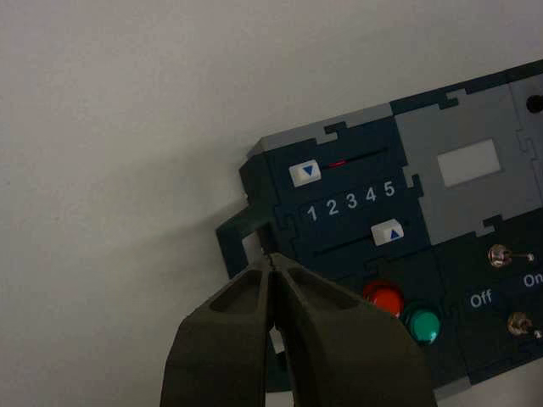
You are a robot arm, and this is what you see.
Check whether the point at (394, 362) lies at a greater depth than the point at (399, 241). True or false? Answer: false
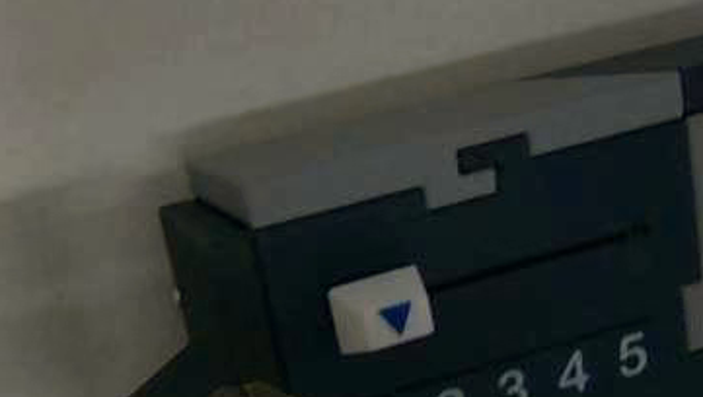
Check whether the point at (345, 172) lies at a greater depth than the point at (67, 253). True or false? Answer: false
